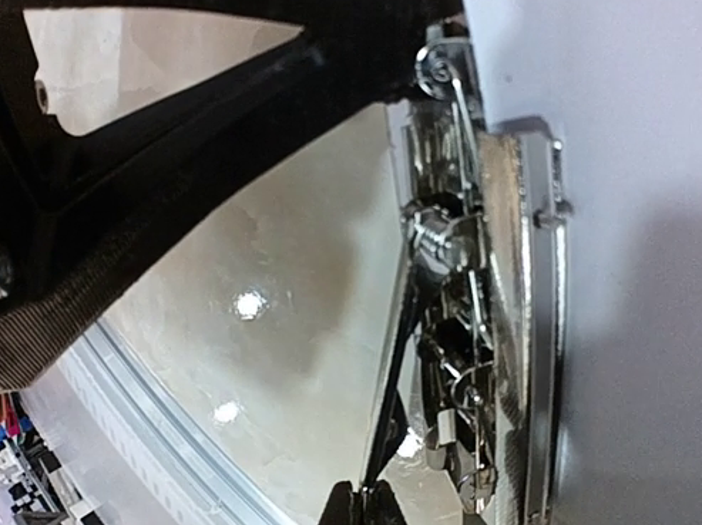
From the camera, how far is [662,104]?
4.3 cm

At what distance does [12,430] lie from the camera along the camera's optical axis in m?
0.63

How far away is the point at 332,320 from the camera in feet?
0.35

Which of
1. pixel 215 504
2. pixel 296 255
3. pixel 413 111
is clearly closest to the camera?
pixel 413 111

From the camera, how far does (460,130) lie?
6.2 cm

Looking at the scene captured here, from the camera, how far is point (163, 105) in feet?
0.23

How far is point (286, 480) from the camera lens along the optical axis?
147 millimetres

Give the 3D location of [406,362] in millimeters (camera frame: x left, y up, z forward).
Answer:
(-10, -18, 85)

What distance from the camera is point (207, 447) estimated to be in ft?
0.58

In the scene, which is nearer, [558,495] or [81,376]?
[558,495]

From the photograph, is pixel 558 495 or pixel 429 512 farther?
pixel 429 512

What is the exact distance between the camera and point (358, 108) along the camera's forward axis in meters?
0.06

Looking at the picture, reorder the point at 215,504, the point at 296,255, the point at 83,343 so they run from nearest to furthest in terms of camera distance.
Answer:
the point at 296,255
the point at 215,504
the point at 83,343

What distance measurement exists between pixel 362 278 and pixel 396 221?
0.051 ft

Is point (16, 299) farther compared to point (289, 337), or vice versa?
point (289, 337)

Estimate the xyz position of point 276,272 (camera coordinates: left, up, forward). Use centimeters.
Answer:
(1.7, -0.2, 11.3)

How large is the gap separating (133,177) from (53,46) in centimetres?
15.3

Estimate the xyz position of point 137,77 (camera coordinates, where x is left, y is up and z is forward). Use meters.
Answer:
(0.062, 0.053, 0.124)

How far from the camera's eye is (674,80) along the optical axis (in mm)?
41

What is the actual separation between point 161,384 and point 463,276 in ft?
0.51

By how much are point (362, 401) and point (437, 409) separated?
0.105 ft

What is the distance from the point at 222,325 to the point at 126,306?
0.07m

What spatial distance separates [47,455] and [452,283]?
29.34 inches
